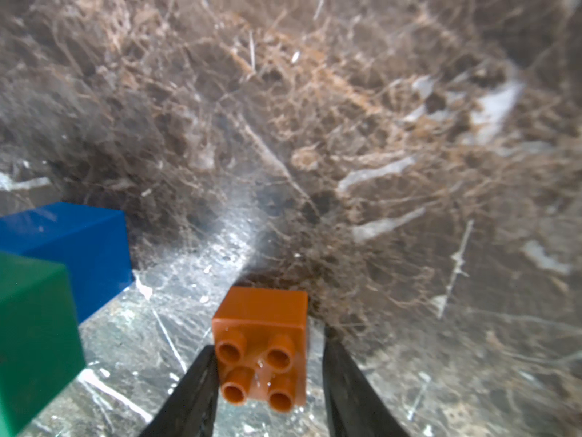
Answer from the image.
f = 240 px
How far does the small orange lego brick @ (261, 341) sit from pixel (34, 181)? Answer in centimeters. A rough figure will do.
11 centimeters

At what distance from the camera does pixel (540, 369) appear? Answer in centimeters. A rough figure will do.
9 centimeters

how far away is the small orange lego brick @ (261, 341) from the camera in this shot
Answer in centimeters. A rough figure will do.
8 centimeters

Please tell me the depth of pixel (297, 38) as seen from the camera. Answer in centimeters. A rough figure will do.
7 centimeters

